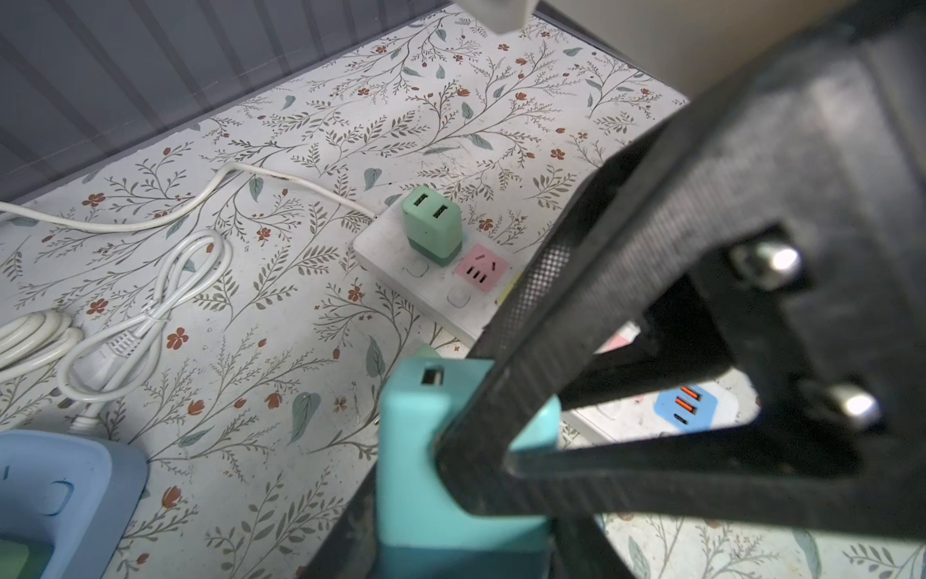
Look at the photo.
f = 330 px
Q: If I poke the right side of the round blue socket block @ column 78, row 505, as seen in the image, does it move closer to the teal cube plug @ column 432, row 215?
A: no
Q: To pass between the teal cube plug and the round blue socket block @ column 78, row 505 without going around either, which side of the round blue socket block @ column 78, row 505 should the fingers skim past, right or left?
A: right
